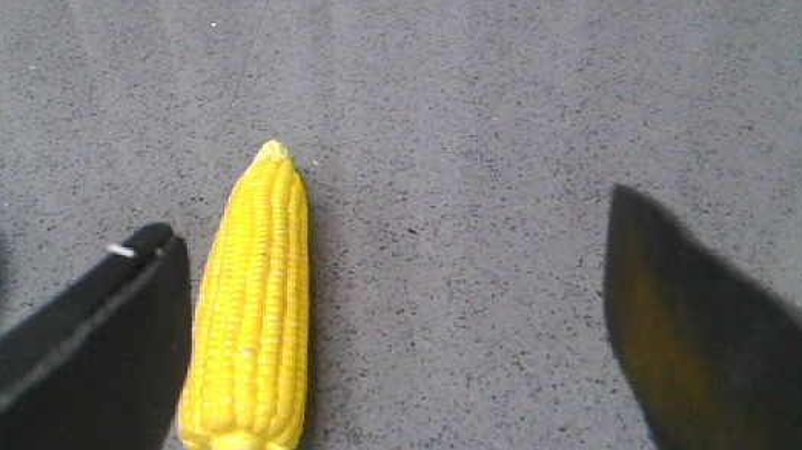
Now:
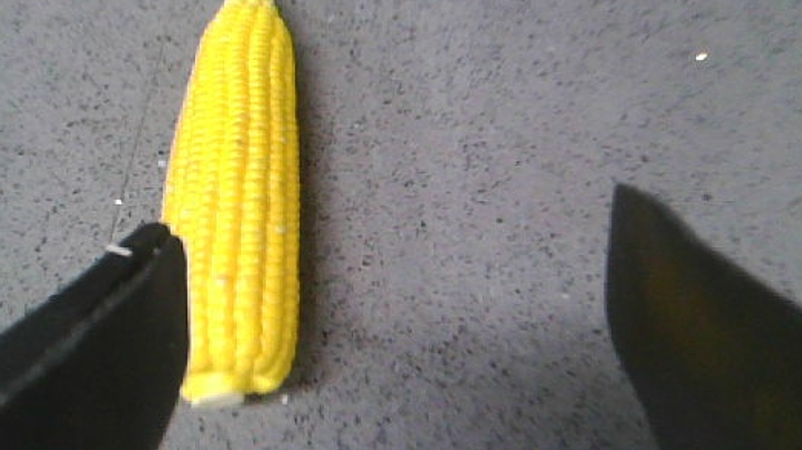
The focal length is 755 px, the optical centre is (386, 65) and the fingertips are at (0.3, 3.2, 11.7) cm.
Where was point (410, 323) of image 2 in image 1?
[401, 423]
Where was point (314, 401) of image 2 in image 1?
out of view
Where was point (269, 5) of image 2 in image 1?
[289, 164]
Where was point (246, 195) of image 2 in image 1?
[268, 293]
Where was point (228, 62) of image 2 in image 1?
[256, 199]
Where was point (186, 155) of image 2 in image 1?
[219, 267]
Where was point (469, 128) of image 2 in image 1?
[452, 268]
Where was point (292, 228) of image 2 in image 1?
[304, 328]
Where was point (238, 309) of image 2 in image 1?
[260, 376]
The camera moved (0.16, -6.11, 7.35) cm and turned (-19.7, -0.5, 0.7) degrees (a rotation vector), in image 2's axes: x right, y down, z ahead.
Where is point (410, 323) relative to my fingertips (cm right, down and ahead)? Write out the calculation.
In image 1: (401, 423)
Lens distortion: small
With the camera's turn undone = (401, 423) rotated by (19.7, 0.5, -0.7) degrees = (408, 140)
Shift in y = 140 − 323 = -183 px
Pixels from centre = 140 − 65 = 75 px
Depth = (focal length × move down − pixels from centre × move ahead) ÷ shift = (755 × (-6.11) − 75 × 7.35) ÷ (-183) = (-4613.05 − 551.25) ÷ (-183) = -5164.3 ÷ (-183) = 28.2 cm
Right of the camera = (x − centre x) × depth ÷ focal length = (410 − 386) × 28.2 ÷ 755 = 0.9 cm
Down from the camera = (y − centre y) × depth ÷ focal length = (323 − 65) × 28.2 ÷ 755 = 9.6 cm
From the fingertips = (right, down, depth) − fingertips = (0.9, 9.6, 28.2) − (0.3, 3.2, 11.7) = (0.6, 6.4, 16.5) cm
Between the fingers? no
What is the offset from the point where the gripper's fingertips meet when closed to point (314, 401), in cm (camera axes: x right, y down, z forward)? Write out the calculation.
In image 1: out of view, so can't triangulate
Depth by eye ≈ 26.6 cm
Right of the camera = (x − centre x) × depth ÷ focal length = (314 − 386) × 26.6 ÷ 755 = -2.5 cm
Down from the camera = (y − centre y) × depth ÷ focal length = (401 − 65) × 26.6 ÷ 755 = 11.8 cm
From the fingertips = (right, down, depth) − fingertips = (-2.5, 11.8, 26.6) − (0.3, 3.2, 11.7) = (-2.8, 8.6, 14.9) cm
Between the fingers? no
